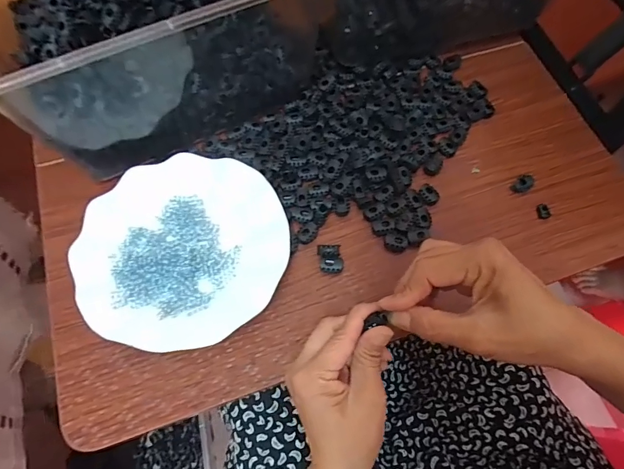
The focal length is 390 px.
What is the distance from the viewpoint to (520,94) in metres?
0.457

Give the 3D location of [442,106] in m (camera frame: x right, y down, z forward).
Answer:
(0.146, -0.141, 0.440)

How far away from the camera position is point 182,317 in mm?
339

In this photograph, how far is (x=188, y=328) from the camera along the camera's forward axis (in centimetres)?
33.3

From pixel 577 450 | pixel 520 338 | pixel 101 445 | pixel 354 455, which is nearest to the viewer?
pixel 520 338

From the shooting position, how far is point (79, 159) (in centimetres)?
37.4

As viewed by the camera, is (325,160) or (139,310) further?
(325,160)

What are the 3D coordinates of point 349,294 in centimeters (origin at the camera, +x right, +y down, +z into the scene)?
(3.6, 5.6, 36.3)

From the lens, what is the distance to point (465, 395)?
449 mm

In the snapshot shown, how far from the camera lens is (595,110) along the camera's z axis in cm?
47.6

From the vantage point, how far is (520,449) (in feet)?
1.272

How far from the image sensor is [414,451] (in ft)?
1.420

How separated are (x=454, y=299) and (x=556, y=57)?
40.9cm

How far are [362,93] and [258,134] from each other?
12.5 centimetres

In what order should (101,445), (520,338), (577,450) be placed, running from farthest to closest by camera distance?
1. (577,450)
2. (101,445)
3. (520,338)

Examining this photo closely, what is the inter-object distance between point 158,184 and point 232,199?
74 millimetres

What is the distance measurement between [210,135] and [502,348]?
0.346 metres

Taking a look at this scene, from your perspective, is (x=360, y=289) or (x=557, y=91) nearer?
(x=360, y=289)

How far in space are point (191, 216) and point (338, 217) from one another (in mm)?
143

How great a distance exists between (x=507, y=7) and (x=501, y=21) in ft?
0.047

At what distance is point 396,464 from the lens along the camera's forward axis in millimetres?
420

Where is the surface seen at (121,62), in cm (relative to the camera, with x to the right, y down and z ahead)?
(-18.7, -16.8, 40.8)

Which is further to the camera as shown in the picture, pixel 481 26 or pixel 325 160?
pixel 481 26
